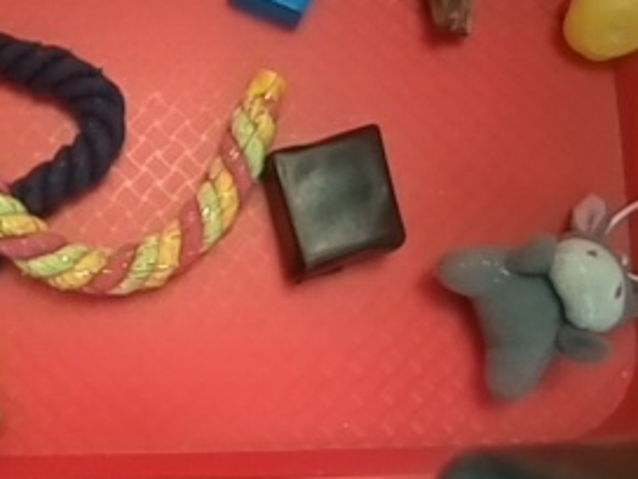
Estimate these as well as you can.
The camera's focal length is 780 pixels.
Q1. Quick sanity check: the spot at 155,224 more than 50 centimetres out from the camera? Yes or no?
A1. no

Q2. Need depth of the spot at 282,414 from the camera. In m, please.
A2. The depth is 0.285 metres.

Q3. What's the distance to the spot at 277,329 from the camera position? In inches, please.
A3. It's about 11.4 inches away.

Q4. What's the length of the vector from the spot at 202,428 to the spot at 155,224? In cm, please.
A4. That's roughly 7.7 centimetres.

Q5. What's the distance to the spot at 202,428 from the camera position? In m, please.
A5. Around 0.278 metres.

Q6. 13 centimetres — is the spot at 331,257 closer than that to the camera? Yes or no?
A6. no

